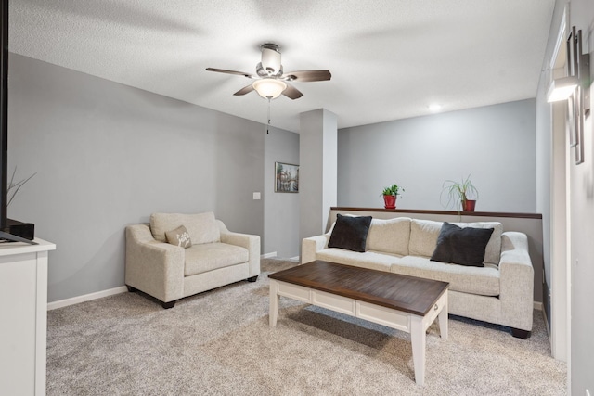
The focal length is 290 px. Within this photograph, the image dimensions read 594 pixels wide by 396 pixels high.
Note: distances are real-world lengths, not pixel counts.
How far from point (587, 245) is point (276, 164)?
459 centimetres

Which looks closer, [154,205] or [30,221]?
[30,221]

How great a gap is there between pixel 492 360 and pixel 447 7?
2457 mm

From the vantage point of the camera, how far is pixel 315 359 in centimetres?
201

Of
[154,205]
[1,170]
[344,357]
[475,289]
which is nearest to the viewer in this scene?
[1,170]

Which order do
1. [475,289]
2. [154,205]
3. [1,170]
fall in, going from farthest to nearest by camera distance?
[154,205] > [475,289] > [1,170]

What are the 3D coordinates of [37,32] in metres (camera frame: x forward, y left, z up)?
(2.37, 2.10, 1.34)

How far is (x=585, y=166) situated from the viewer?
124cm

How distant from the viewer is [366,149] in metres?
5.33

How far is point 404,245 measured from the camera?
3490 mm

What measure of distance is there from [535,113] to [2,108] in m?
4.96

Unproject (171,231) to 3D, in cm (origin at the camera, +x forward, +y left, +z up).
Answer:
(345, 148, -39)

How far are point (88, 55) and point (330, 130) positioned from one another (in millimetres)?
3066

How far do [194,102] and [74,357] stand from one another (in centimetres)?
319

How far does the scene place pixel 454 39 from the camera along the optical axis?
95.7 inches

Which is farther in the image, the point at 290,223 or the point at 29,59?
the point at 290,223

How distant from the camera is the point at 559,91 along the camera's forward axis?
4.00 ft

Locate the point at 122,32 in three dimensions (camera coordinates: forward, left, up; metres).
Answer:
(2.37, 1.42, 1.34)

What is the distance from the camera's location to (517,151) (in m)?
3.97

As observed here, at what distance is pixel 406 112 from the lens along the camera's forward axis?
14.8 feet

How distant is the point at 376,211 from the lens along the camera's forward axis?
4.07m

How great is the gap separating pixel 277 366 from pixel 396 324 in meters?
0.83

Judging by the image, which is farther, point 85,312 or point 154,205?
point 154,205
